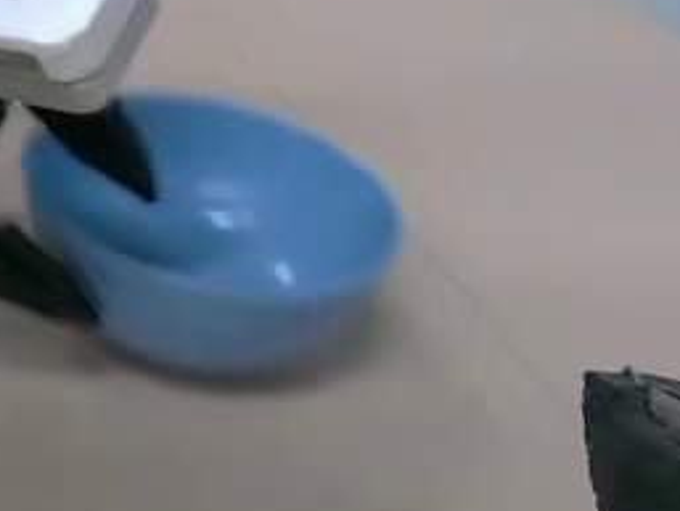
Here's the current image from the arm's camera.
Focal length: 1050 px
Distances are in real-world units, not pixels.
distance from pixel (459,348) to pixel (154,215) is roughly 126 mm
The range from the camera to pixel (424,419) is 370 mm.
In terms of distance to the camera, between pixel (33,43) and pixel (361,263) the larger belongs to pixel (361,263).
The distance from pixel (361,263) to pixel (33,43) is 169 mm.
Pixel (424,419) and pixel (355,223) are 73 mm apart.
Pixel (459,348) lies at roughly 411 mm from the camera.
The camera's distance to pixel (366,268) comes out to 368 mm.
